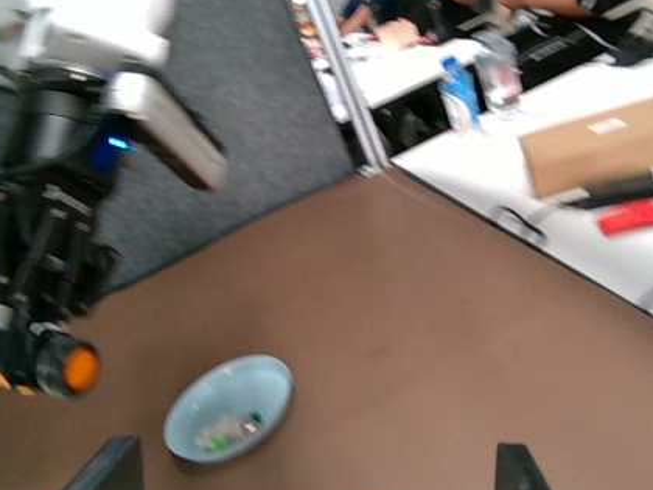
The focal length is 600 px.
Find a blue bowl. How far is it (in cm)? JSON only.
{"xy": [230, 409], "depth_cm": 81.8}
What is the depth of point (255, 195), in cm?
145.1
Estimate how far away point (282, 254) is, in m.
1.232
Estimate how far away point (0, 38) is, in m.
0.390
